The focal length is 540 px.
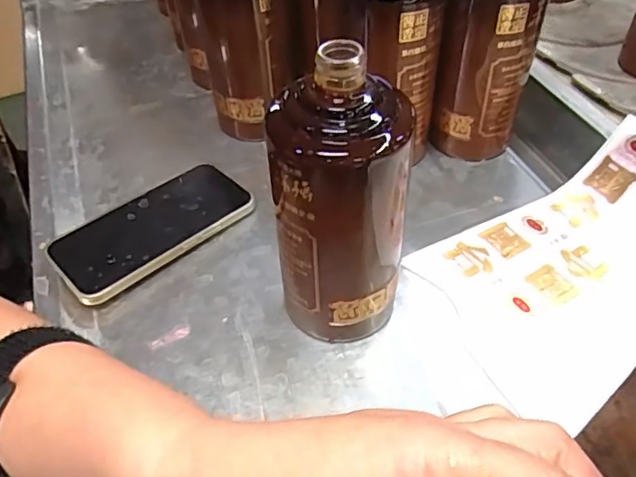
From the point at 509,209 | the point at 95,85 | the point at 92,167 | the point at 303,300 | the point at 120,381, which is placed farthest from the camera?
the point at 95,85

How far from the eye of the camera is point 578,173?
0.461 meters

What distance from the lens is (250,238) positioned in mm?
450

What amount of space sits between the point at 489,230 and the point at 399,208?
0.551ft

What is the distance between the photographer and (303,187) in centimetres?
27.8

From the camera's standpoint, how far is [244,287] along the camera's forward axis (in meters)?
0.411

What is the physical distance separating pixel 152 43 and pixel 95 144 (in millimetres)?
195

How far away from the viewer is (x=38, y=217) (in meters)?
0.459

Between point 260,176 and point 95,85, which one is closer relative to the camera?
point 260,176

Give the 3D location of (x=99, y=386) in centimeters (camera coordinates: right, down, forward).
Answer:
(-8.6, 5.8, 21.6)

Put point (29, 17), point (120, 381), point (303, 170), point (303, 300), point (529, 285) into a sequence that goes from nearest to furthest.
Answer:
point (120, 381) → point (303, 170) → point (303, 300) → point (529, 285) → point (29, 17)

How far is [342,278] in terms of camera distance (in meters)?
0.326

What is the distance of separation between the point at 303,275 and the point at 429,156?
230 millimetres

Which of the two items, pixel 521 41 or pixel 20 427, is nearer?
pixel 20 427

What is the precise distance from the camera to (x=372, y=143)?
264 mm

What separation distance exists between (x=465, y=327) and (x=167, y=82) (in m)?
0.432

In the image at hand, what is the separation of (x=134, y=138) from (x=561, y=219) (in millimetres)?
409

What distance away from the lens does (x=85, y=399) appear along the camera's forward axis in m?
0.211

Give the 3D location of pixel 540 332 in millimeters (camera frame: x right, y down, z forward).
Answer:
(158, 67, 379)

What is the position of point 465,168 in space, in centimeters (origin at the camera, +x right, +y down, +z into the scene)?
(13.6, -6.4, 49.8)

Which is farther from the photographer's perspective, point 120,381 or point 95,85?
point 95,85

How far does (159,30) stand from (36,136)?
0.239m

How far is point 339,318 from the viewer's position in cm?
35.1
